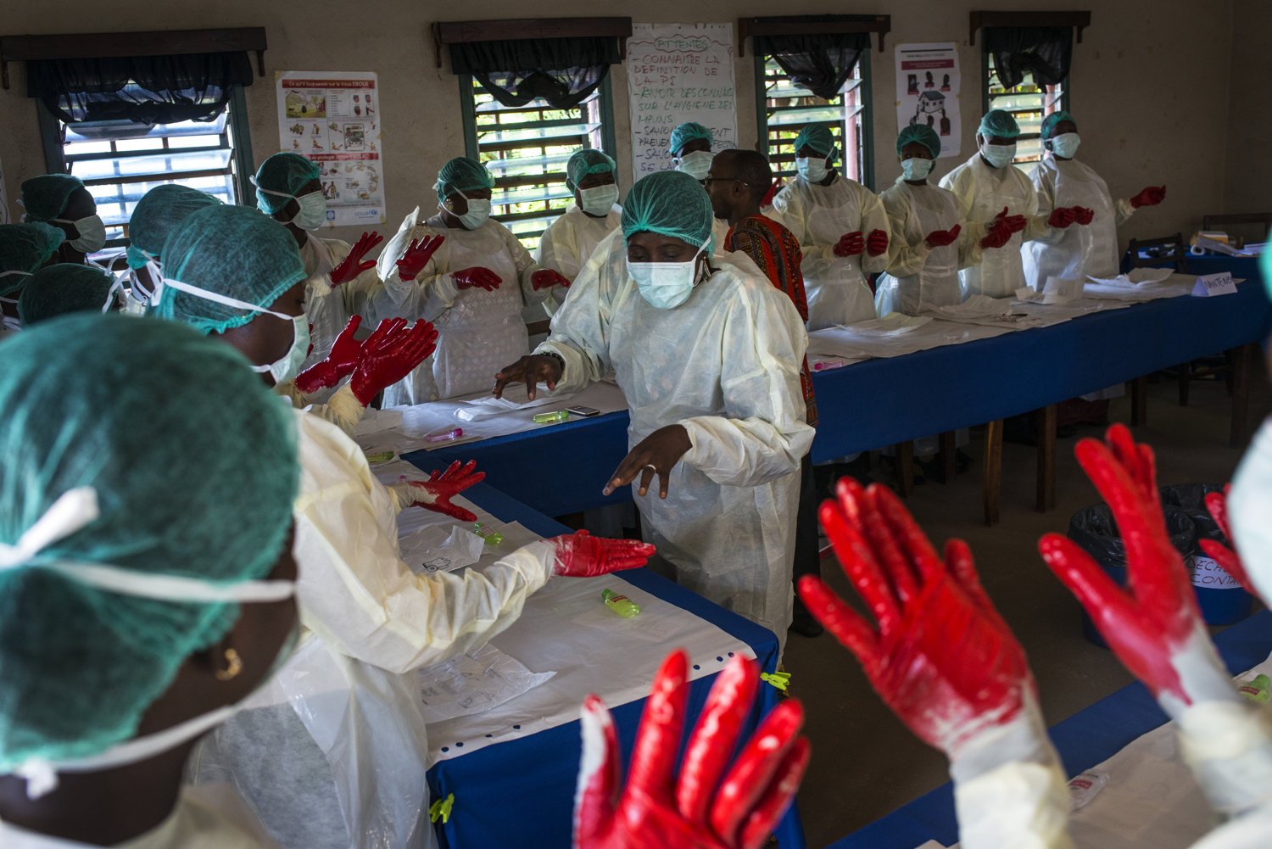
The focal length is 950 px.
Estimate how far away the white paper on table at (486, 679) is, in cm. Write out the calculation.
Edge pixels: (423, 720), (554, 671)
True size ≈ 24.8 cm
Apparent size = √((554 - 423)² + (720 - 671)²) = 140 px
Distance from the camera = focal length · true size / apparent size = 950 · 24.8 / 140 = 168.3 cm
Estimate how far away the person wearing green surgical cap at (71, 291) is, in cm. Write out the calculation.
Edge pixels: (17, 306), (123, 287)
True size ≈ 30.0 cm
Apparent size = √((123 - 17)² + (306 - 287)²) = 108 px
Distance from the camera = focal length · true size / apparent size = 950 · 30.0 / 108 = 263.9 cm
